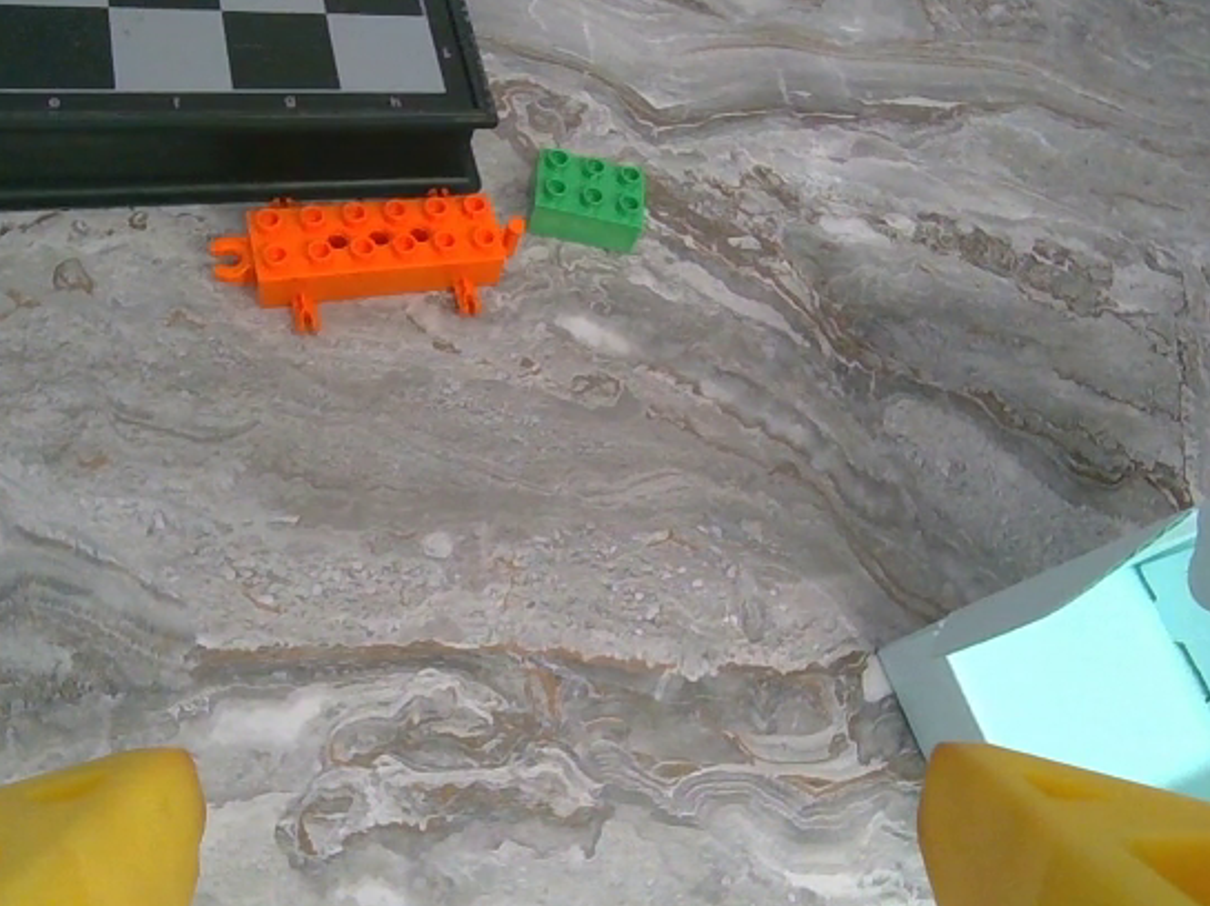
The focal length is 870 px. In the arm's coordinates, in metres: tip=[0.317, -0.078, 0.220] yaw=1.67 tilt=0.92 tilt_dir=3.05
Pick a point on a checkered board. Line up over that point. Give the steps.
Checkered board: at (163, 25)
Going straight down, the gripper lands at: (398, 859)
Gap right in the picture ≈ -0.115 m
Gap up in the picture ≈ 0.283 m
Picture right, in the arm's axes = (cos(yaw), sin(yaw)) = (cos(1.67), sin(1.67)) = (-0.099, 0.995)
Picture up, in the arm's axes = (-sin(yaw), cos(yaw)) = (-0.995, -0.099)
Move = gap right × picture right + gap up × picture up = -0.115 × (-0.099, 0.995) + 0.283 × (-0.995, -0.099) = (-0.270, -0.142) m
Goal = tip + move = (0.317, -0.078) + (-0.270, -0.142) = (0.047, -0.220) m
Distance to move = √((-0.270)² + (-0.142)²) = 0.305 m
Already lined up (within 0.02 m)? 0.305 ≥ 0.02, so no
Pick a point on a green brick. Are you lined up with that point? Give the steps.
Green brick: at (587, 200)
Going straight down, the gripper lands at: (398, 859)
Gap right in the picture ≈ 0.057 m
Gap up in the picture ≈ 0.254 m
Picture right, in the arm's axes = (cos(yaw), sin(yaw)) = (cos(1.67), sin(1.67)) = (-0.099, 0.995)
Picture up, in the arm's axes = (-sin(yaw), cos(yaw)) = (-0.995, -0.099)
Move = gap right × picture right + gap up × picture up = 0.057 × (-0.099, 0.995) + 0.254 × (-0.995, -0.099) = (-0.258, 0.032) m
Goal = tip + move = (0.317, -0.078) + (-0.258, 0.032) = (0.059, -0.046) m
Distance to move = √((-0.258)² + 0.032²) = 0.260 m
Lined up (within 0.02 m)? 0.260 ≥ 0.02, so no
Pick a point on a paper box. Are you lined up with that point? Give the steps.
Paper box: at (1104, 667)
Going straight down, the gripper lands at: (398, 859)
Gap right in the picture ≈ 0.287 m
Gap up in the picture ≈ 0.076 m
Picture right, in the arm's axes = (cos(yaw), sin(yaw)) = (cos(1.67), sin(1.67)) = (-0.099, 0.995)
Picture up, in the arm's axes = (-sin(yaw), cos(yaw)) = (-0.995, -0.099)
Move = gap right × picture right + gap up × picture up = 0.287 × (-0.099, 0.995) + 0.076 × (-0.995, -0.099) = (-0.104, 0.278) m
Goal = tip + move = (0.317, -0.078) + (-0.104, 0.278) = (0.213, 0.200) m
Distance to move = √((-0.104)² + 0.278²) = 0.297 m
Lined up (within 0.02 m)? 0.297 ≥ 0.02, so no
